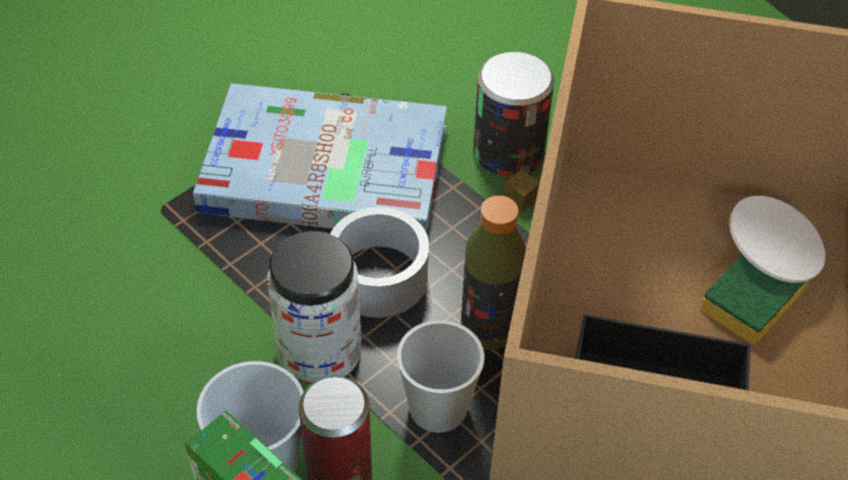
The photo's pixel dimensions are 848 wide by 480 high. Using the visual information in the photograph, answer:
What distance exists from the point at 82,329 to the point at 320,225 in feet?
0.800

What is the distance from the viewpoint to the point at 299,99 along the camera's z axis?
4.105ft

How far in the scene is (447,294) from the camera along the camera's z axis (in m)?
1.130

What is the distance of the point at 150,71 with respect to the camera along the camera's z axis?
1319 mm

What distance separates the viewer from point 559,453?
2.964ft

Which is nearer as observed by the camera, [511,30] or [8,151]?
[8,151]

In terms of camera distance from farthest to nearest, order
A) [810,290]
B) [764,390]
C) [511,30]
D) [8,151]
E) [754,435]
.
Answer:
[511,30] > [8,151] > [810,290] > [764,390] > [754,435]

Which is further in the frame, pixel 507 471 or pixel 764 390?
pixel 764 390

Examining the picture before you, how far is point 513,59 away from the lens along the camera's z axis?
3.861 ft

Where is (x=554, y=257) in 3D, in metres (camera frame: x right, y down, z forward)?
(0.125, 0.017, 1.156)

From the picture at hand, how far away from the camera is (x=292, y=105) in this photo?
1246 millimetres

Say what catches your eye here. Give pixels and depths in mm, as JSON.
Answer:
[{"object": "sponge", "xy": [749, 299], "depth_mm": 1095}, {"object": "cup", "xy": [257, 405], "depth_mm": 1003}]

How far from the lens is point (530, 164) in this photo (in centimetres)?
121.4

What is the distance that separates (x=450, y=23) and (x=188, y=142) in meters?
0.335

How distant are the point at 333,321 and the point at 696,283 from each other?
14.30 inches

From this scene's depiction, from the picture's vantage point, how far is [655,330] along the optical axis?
40.87 inches

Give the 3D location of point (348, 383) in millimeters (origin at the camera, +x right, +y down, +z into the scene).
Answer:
(-57, 108, 909)

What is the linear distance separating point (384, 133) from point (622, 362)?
340mm
